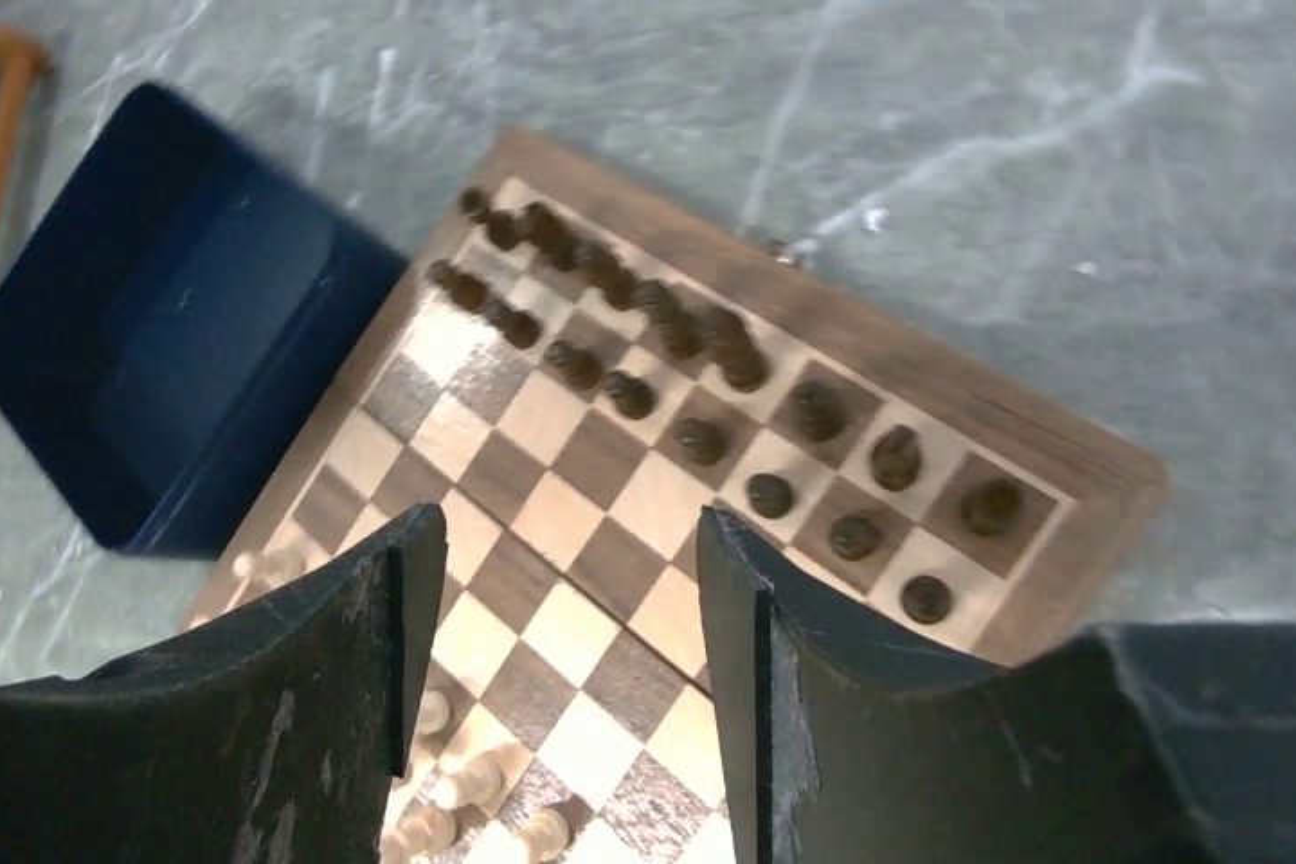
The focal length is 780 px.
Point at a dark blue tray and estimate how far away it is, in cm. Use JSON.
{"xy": [170, 324], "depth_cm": 43.7}
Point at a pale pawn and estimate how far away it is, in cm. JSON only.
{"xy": [472, 783], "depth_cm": 28.2}
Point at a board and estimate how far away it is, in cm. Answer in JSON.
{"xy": [450, 423], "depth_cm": 32.9}
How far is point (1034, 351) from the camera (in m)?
0.28
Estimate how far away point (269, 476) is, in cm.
36.3
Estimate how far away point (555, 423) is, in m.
0.31
